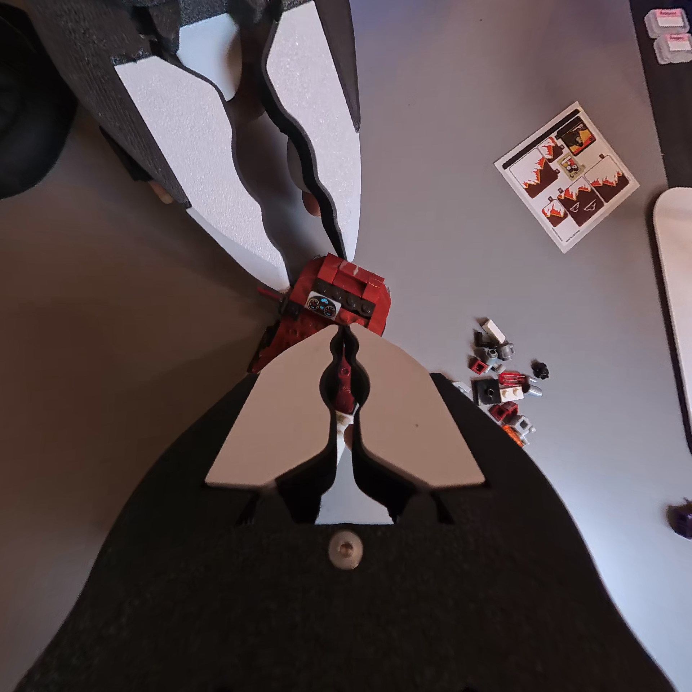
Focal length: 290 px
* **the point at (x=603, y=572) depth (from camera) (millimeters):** 191
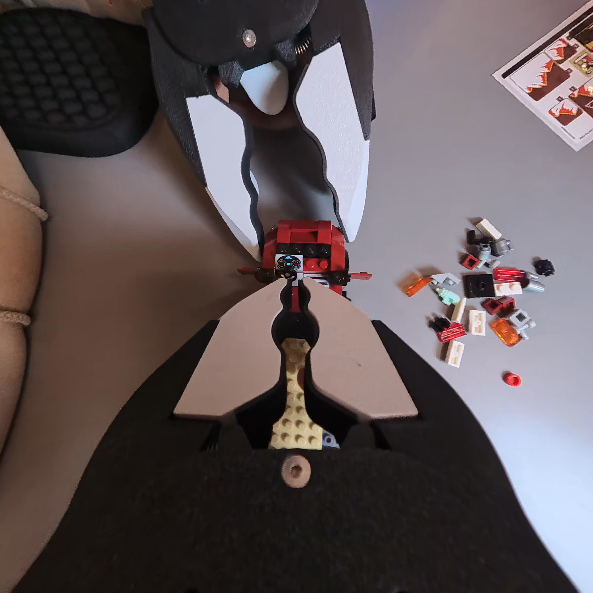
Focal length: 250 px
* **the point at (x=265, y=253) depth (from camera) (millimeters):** 152
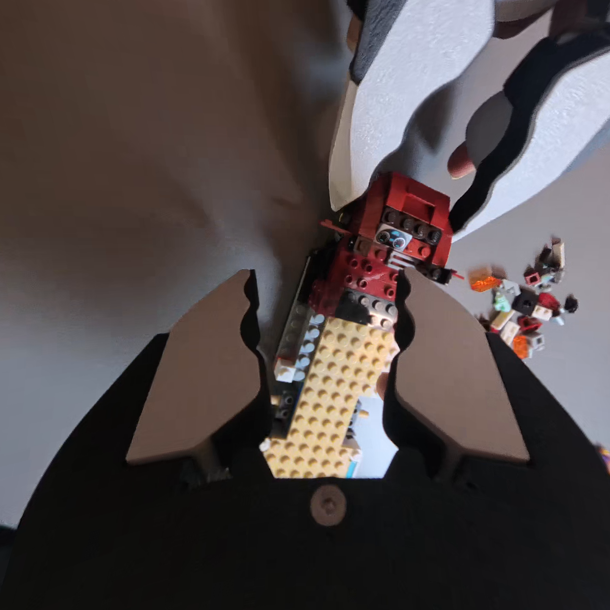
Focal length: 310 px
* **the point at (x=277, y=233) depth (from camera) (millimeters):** 160
